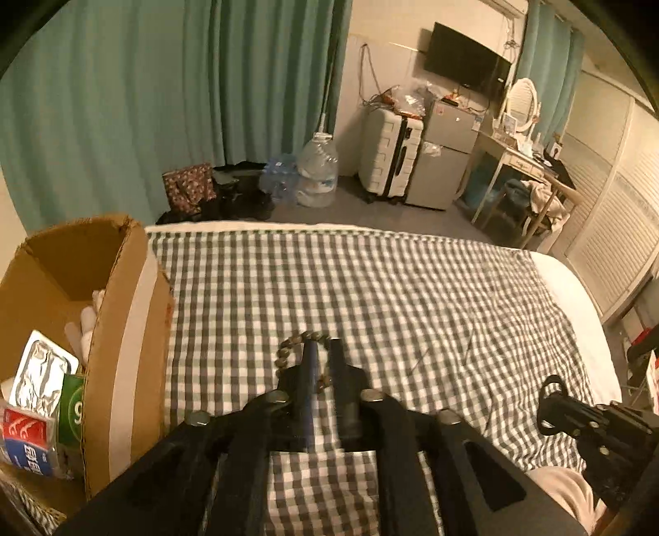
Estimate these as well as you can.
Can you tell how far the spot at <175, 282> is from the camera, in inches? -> 12.3 inches
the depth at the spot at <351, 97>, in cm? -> 141.5 centimeters
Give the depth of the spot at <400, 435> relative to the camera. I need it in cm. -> 6.0 centimeters
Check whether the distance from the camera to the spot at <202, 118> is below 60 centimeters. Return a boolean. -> False
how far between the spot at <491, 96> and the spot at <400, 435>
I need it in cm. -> 231.5 centimeters
